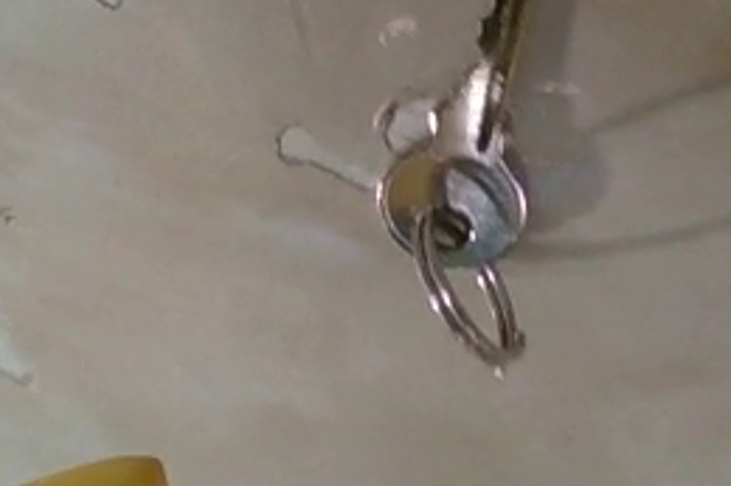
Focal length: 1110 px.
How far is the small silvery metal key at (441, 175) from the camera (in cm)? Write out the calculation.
Physical size ≈ 1.3 cm
Endpoints: (386, 175), (521, 175)
Apparent size = 521 - 386 = 135 px
Depth = focal length × physical size / apparent size = 1110 × 1.3 / 135 = 10.7 cm
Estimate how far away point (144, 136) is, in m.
0.104
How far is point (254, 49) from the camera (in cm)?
9.8
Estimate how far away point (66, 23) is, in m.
0.099
